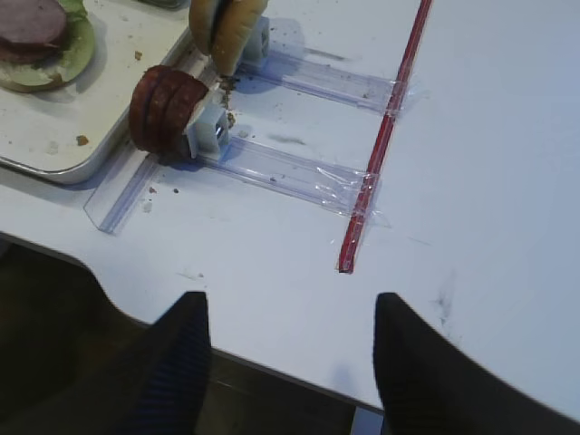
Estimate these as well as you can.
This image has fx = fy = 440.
1. How far is the pale bun at pixel x=242, y=14 beyond where the jaws currently end, along the gripper axis in centimetres? Format: JSON
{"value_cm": 25.6}
2. Determine the vertical component, in the gripper camera image, of the pale bun at pixel x=242, y=14's offset from the gripper's pointing line. Measure in centimetres. Format: JSON Positive means down.
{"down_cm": -8.3}
3. What lateral correction lines the TCP up with the pale bun at pixel x=242, y=14 in centimetres? Format: JSON Use signs: + is left.
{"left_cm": 3.5}
